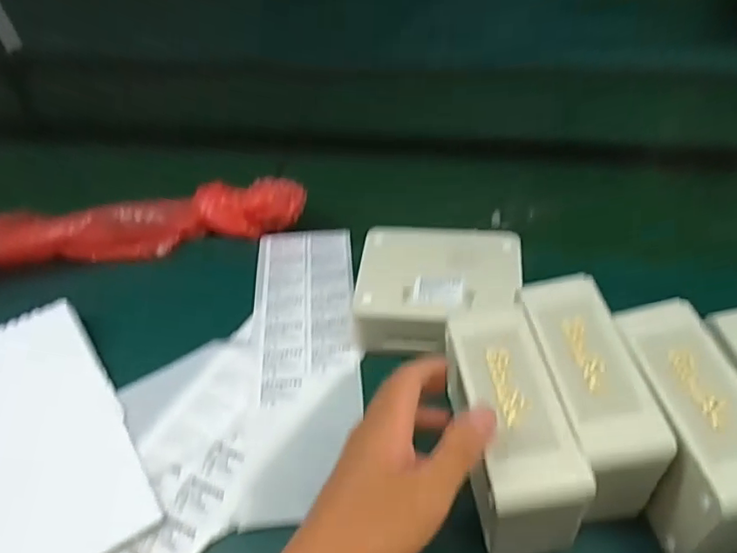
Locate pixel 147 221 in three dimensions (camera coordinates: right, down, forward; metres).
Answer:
(-0.224, -0.056, 0.588)

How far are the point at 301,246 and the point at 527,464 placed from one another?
0.344 meters

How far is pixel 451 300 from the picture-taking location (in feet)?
1.498

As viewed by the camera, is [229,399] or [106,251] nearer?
[229,399]

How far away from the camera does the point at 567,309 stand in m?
0.374

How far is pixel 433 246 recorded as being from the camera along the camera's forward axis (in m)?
0.500

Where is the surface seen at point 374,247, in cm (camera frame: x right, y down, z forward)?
(0.6, -2.6, 50.2)

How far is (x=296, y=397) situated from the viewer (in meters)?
0.466

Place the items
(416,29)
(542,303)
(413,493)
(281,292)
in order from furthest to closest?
(416,29), (281,292), (542,303), (413,493)

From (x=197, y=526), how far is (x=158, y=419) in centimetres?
9.5

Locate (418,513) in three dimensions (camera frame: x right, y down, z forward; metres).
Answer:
(0.024, 0.114, 0.273)

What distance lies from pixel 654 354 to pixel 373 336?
0.713 ft

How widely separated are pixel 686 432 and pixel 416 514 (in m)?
0.165

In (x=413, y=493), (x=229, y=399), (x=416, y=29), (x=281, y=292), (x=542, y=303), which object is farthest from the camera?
(x=416, y=29)

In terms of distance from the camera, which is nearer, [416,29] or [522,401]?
[522,401]

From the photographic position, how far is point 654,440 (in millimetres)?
315

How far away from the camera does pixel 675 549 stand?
348 mm

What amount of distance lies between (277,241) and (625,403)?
37.7 centimetres

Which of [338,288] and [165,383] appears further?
[338,288]

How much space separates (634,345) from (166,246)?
0.455 meters

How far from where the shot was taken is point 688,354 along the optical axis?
0.343 meters

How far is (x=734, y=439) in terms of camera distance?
0.307 meters

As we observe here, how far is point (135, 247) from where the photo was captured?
586 mm
